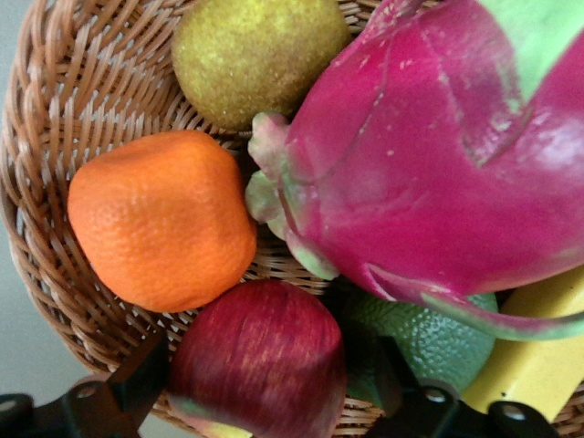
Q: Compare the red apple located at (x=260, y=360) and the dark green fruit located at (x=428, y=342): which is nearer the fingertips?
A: the red apple
